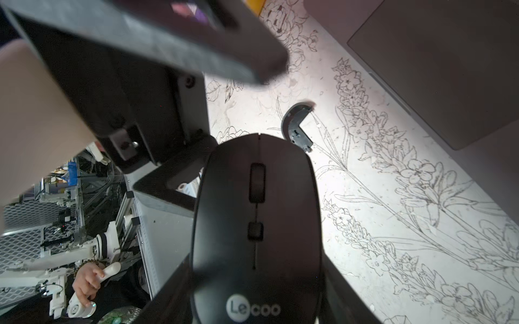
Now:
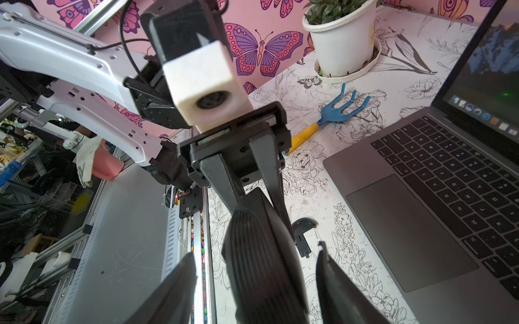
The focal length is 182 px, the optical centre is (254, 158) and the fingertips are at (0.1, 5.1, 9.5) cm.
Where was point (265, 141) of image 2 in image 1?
out of view
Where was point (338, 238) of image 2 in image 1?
[344, 112]
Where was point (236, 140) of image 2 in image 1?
out of view
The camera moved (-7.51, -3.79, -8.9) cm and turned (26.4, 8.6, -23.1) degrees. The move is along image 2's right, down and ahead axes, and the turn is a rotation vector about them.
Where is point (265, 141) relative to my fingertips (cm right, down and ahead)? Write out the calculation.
In image 1: out of view, so can't triangulate
Depth ≈ 14.5 cm
Right of the camera = (x - centre x) * depth / focal length = (265 - 254) * 14.5 / 182 = 0.9 cm
Down from the camera = (y - centre y) * depth / focal length = (141 - 158) * 14.5 / 182 = -1.4 cm
From the fingertips = (right, down, depth) - fingertips = (0.9, -1.4, 14.5) - (0.1, 5.1, 9.5) = (0.8, -6.5, 5.0) cm
Between the fingers? no
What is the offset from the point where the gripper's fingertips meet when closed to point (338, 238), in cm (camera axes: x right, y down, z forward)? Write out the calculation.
In image 1: (344, 112)
Lens distortion: small
Without the rotation = (344, 112) rotated by (-26.4, -8.6, 23.1) degrees = (308, 228)
Parallax in x = 308 - 338 = -30 px
Pixels from centre = 308 - 254 = 54 px
Depth = (focal length * move right - pixels from centre * move ahead) / parallax = (182 * (-7.51) - 54 * (-8.9)) / (-30) = (-1366.82 - (-480.6)) / (-30) = -886.22 / (-30) = 29.5 cm
Right of the camera ≈ 13.5 cm
Down from the camera ≈ 12.1 cm
From the fingertips = (right, down, depth) - fingertips = (13.5, 12.1, 29.5) - (0.1, 5.1, 9.5) = (13.4, 7.0, 20.0) cm
Between the fingers? no
